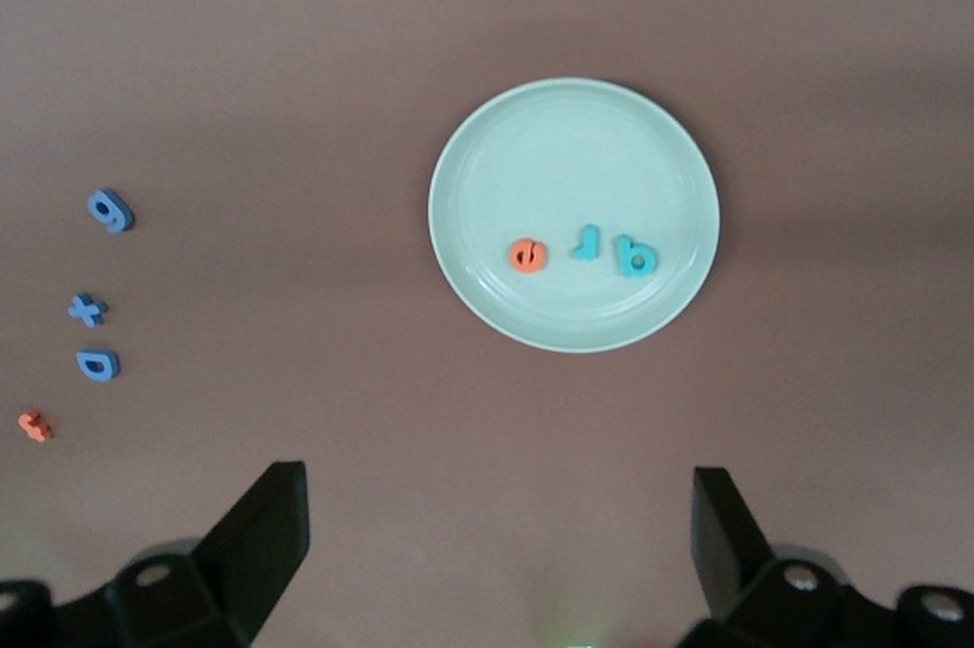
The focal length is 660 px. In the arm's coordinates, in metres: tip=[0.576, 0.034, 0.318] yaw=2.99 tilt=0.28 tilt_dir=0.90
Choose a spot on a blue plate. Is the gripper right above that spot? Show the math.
Blue plate: pixel (573, 169)
Where the gripper would land: (592, 169)
Gap right in the image ≈ -0.013 m
Gap up in the image ≈ -0.001 m
Image right, in the arm's axes = (cos(yaw), sin(yaw)) = (cos(2.99), sin(2.99)) = (-0.989, 0.151)
Image up, in the arm's axes = (-sin(yaw), cos(yaw)) = (-0.151, -0.989)
Move = gap right × image right + gap up × image up = -0.013 × (-0.989, 0.151) + (-0.001) × (-0.151, -0.989) = (0.013, -0.001) m
Goal = tip + move = (0.576, 0.034) + (0.013, -0.001) = (0.589, 0.033) m
Length of the move = √(0.013² + (-0.001)²) = 0.013 m
Lined up (within 0.02 m)? 0.013 < 0.02, so yes
